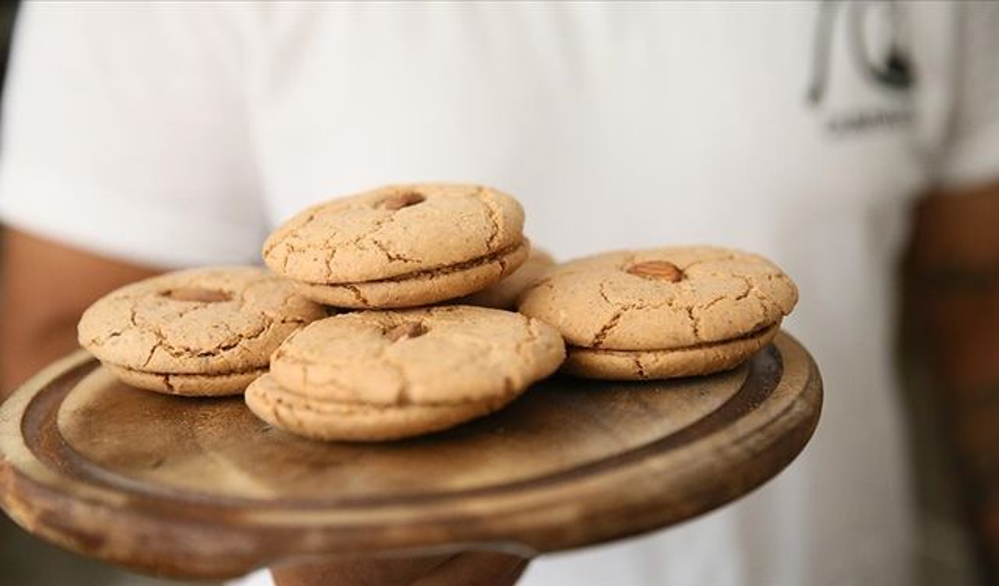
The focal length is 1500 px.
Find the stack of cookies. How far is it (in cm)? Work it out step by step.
Location: (430, 316)
Endpoints: (80, 335), (792, 297)
Span in pixels = sqrt((792 - 80)^2 + (335 - 297)^2) = 713 px
Physical span: about 19.8 cm
Distance from the camera = focal length * physical span / span in pixels = 1500 * 19.8 / 713 = 41.7 cm
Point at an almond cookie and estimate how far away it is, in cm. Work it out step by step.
Location: (401, 371)
Endpoints: (245, 396), (564, 346)
Span in pixels = sqrt((564 - 245)^2 + (396 - 346)^2) = 323 px
Physical span: about 8.2 cm
Distance from the camera = focal length * physical span / span in pixels = 1500 * 8.2 / 323 = 38.1 cm
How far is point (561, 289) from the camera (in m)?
0.434
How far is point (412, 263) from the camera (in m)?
0.408
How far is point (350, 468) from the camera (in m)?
0.372
